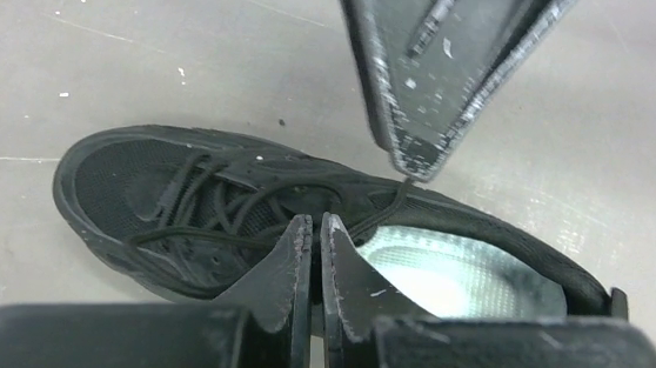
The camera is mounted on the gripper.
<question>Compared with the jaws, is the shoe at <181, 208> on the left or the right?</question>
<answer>left</answer>
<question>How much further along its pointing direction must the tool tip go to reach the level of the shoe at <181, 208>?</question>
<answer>4 centimetres</answer>
